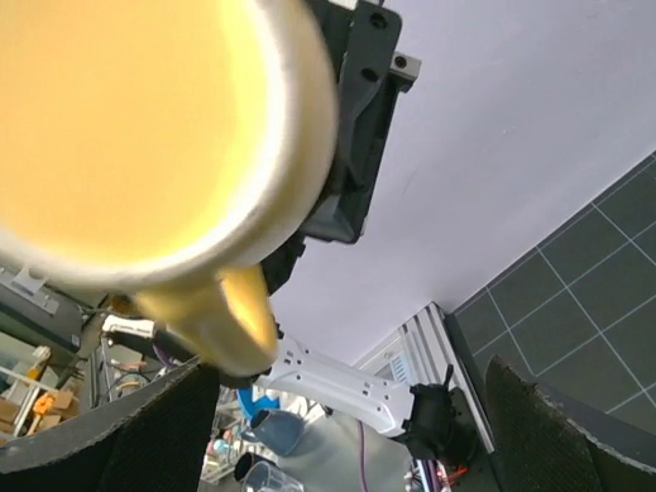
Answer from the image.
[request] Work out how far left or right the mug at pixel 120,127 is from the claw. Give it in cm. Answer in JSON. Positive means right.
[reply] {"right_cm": -3.4}
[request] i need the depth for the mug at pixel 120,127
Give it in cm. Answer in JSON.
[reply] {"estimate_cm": 7.6}
